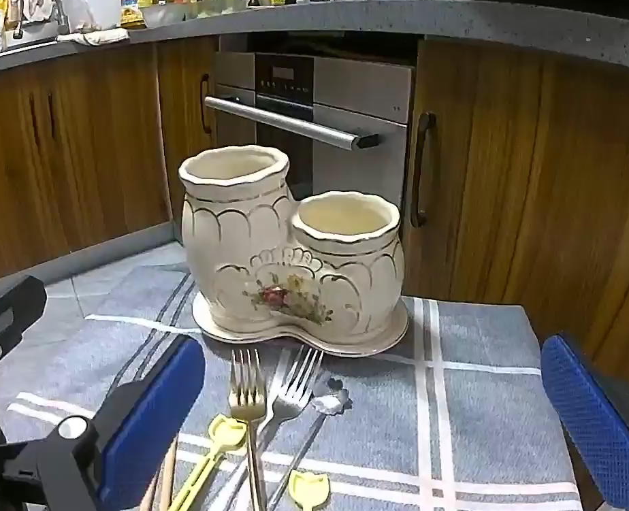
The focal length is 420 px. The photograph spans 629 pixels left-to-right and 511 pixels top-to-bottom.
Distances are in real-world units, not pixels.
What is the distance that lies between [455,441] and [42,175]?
1.346 m

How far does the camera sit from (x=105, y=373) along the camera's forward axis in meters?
0.317

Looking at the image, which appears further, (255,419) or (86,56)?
(86,56)

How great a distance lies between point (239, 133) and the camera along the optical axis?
87.4 cm

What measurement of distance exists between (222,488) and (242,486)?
1.3cm

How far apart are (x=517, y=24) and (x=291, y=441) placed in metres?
0.407

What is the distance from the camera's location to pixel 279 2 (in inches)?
54.43

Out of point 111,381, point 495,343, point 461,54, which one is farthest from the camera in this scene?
point 461,54

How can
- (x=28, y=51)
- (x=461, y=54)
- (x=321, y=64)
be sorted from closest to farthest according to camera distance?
(x=461, y=54)
(x=321, y=64)
(x=28, y=51)

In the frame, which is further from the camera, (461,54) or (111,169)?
(111,169)

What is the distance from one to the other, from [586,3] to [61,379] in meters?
0.568

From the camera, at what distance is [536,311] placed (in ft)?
1.444

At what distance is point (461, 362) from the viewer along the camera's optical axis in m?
0.327

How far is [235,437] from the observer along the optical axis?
0.888 ft

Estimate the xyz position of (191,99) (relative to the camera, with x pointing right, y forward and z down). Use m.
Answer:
(-0.340, 1.039, -0.411)

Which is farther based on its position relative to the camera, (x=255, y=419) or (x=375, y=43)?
(x=375, y=43)

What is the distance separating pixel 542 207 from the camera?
395mm

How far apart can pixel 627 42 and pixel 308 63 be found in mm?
487

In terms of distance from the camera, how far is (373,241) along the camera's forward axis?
279 mm

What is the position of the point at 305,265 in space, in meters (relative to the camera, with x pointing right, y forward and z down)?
(-0.006, 0.294, 0.007)

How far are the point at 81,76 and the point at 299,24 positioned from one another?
2.936 feet

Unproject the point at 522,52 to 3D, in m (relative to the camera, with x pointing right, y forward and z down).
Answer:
(0.206, 0.348, -0.204)

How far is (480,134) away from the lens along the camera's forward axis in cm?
42.7
